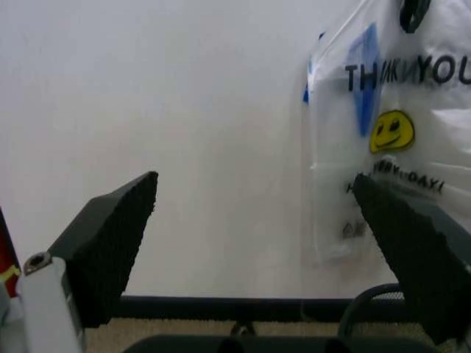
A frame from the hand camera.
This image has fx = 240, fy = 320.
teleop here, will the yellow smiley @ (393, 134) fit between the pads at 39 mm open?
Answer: No
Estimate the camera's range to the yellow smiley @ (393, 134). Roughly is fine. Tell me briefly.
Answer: It's 440 mm away.
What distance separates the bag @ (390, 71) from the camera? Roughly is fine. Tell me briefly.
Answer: It's roughly 396 mm from the lens.
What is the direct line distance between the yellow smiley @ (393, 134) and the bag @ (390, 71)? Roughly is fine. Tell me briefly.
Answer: I get 91 mm.
